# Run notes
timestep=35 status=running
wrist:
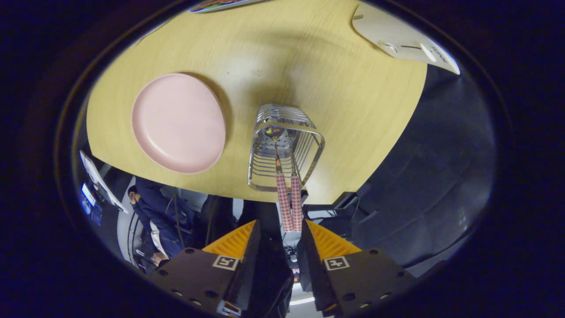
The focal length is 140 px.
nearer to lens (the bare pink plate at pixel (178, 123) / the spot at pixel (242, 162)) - the bare pink plate at pixel (178, 123)
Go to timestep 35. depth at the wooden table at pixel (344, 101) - 22 cm
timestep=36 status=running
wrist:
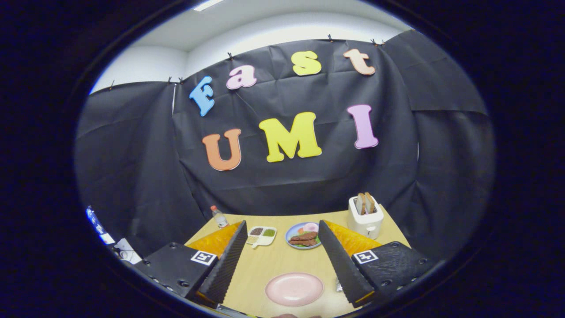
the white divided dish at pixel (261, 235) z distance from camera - 61 cm
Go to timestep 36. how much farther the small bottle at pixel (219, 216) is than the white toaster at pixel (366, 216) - 13 cm
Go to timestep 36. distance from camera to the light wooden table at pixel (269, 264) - 42 cm
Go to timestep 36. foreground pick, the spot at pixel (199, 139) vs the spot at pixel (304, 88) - the spot at pixel (304, 88)
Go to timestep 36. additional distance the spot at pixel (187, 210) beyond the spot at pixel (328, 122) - 14 cm
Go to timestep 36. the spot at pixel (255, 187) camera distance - 91 cm
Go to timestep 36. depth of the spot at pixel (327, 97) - 75 cm
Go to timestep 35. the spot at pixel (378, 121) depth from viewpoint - 26 cm
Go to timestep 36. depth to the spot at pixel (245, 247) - 54 cm
